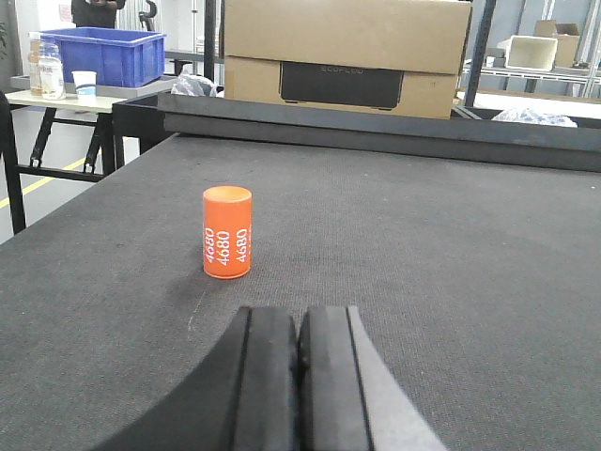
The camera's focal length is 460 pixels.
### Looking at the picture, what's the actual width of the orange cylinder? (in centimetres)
Close to 4.4 centimetres.

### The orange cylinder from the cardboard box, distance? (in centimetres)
roughly 58.5 centimetres

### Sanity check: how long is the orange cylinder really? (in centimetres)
9.0 centimetres or so.

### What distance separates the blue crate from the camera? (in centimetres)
Approximately 145.7 centimetres.

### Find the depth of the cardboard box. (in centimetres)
Close to 89.3 centimetres.

